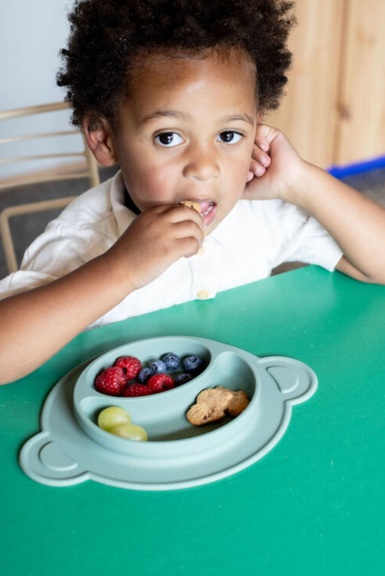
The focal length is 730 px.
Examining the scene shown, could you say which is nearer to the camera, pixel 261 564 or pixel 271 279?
pixel 261 564

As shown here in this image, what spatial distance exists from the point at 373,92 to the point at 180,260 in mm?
2368

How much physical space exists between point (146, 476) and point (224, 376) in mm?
166

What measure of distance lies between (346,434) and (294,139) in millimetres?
2536

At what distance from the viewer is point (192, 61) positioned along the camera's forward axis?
86 cm

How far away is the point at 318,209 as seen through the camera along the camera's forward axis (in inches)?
39.7

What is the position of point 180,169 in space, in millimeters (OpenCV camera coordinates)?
(-14, -141, 864)

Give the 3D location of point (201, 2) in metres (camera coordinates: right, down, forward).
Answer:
(0.01, -0.36, 0.89)

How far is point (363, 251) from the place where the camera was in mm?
951

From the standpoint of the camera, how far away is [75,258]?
1000 millimetres

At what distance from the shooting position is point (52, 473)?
61 cm

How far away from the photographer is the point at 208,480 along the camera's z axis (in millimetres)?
589

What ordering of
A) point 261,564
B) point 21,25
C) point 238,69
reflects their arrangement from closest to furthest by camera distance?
1. point 261,564
2. point 238,69
3. point 21,25

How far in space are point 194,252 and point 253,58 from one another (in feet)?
1.00

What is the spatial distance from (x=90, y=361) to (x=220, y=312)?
18 cm

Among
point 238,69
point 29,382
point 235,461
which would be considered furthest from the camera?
point 238,69

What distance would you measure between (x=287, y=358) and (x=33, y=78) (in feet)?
8.29

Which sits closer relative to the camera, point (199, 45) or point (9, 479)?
point (9, 479)

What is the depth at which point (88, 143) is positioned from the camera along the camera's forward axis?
1049mm

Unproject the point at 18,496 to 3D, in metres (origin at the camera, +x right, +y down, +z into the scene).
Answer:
(-0.14, 0.17, 0.58)

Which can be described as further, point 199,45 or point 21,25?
point 21,25

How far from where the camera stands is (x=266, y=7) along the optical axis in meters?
1.00

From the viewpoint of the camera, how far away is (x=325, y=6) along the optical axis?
2.83m
